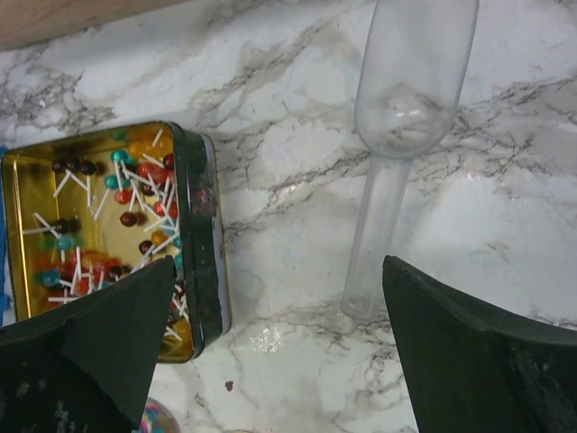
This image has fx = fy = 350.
Counting only the direction the gripper points, the marble is ahead of the jaw tips by 184 mm.
The forward offset of the gold tin at (34,170) from the gripper's fingertips along the approach axis is 151 mm.
The gold tin at (34,170) lies to the gripper's left.
